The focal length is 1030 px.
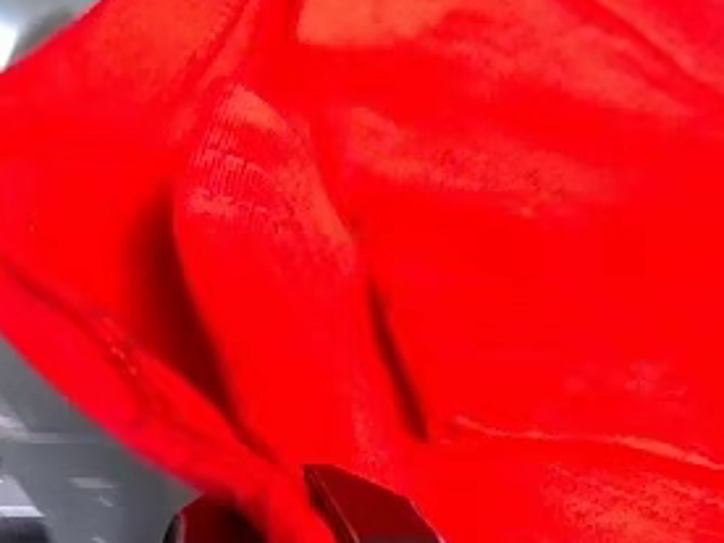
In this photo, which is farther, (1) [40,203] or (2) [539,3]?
(2) [539,3]

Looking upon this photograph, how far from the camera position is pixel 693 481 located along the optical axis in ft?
0.40

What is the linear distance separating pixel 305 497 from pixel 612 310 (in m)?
0.07

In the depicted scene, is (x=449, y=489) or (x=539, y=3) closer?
(x=449, y=489)

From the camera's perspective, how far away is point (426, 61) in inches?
5.98

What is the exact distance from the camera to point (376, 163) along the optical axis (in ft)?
0.46

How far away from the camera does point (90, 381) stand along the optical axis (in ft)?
0.28

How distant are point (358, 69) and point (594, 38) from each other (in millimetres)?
36

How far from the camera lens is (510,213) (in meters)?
0.14

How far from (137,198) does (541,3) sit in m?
0.07

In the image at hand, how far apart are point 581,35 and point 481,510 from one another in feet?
0.25

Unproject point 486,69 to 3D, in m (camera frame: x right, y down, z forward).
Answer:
(0.017, -0.028, 0.154)

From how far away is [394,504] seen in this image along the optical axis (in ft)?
0.26

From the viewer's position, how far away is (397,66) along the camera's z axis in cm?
15.1

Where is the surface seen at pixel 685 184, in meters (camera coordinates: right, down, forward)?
(0.045, -0.012, 0.153)

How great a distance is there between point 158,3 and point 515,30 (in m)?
0.06

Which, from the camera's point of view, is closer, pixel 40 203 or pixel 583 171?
pixel 40 203

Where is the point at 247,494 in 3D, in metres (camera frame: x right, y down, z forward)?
(-0.009, 0.017, 0.076)

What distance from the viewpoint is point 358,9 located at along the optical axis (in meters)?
0.16

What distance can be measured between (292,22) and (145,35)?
3.0 cm

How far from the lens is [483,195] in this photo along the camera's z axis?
0.469ft
